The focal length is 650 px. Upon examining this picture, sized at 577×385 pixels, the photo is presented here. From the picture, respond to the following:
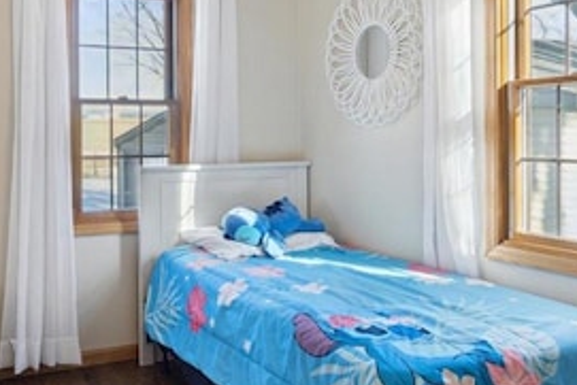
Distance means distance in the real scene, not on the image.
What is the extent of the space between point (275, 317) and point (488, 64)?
1519 millimetres

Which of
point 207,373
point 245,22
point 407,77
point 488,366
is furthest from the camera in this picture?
point 245,22

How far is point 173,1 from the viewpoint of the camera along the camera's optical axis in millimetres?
3897

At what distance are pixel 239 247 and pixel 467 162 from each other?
1222mm

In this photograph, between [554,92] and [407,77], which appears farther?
[407,77]

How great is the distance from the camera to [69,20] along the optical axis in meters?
3.57

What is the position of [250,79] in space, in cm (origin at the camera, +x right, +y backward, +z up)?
(-26, -415, 73)

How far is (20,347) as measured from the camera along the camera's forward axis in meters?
3.32

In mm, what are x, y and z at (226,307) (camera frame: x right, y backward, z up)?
(-274, -2792, -479)

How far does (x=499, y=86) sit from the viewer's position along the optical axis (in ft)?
10.0

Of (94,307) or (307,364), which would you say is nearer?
(307,364)

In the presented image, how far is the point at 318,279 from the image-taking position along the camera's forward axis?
9.70 ft

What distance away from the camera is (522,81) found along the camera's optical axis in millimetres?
2984

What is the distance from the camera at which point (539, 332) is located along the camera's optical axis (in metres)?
2.29

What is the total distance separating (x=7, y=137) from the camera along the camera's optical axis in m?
3.36

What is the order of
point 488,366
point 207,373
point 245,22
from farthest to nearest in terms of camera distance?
point 245,22, point 207,373, point 488,366

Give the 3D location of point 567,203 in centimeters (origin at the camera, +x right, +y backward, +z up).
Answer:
(113, -290, -3)

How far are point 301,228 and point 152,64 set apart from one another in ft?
4.41

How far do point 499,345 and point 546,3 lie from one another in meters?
1.58

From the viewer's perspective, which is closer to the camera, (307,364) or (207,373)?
(307,364)

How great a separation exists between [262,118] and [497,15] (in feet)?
5.42

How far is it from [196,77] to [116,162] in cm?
71

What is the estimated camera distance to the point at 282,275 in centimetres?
301
